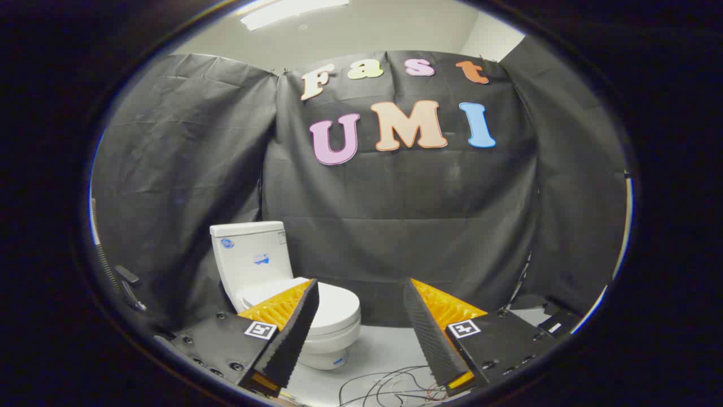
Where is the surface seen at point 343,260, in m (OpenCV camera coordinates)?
(-0.118, 0.294, 0.916)

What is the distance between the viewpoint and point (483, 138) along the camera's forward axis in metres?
0.70

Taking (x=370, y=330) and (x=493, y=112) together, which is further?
(x=370, y=330)

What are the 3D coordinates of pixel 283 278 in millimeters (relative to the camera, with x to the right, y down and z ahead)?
(-393, 373, 767)

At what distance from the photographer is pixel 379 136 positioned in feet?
2.66

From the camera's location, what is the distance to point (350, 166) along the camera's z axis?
87.8 cm

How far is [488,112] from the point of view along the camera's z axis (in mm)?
671

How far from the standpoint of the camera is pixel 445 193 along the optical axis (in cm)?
77.8

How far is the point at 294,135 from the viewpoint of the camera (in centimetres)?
95.4

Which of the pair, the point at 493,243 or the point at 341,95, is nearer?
the point at 493,243

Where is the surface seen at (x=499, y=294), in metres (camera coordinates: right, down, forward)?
(0.724, 0.519, 0.708)

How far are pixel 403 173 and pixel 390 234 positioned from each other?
1.091 feet

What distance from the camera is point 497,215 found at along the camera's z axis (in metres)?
0.72

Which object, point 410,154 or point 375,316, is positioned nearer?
point 410,154

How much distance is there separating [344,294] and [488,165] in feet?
2.92

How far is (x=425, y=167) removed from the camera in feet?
2.58

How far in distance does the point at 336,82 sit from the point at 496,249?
136.6 centimetres

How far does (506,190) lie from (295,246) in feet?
3.82

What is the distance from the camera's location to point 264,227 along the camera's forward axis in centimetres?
68.9

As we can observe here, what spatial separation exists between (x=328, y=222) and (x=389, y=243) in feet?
1.08

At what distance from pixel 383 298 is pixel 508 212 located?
0.81 metres
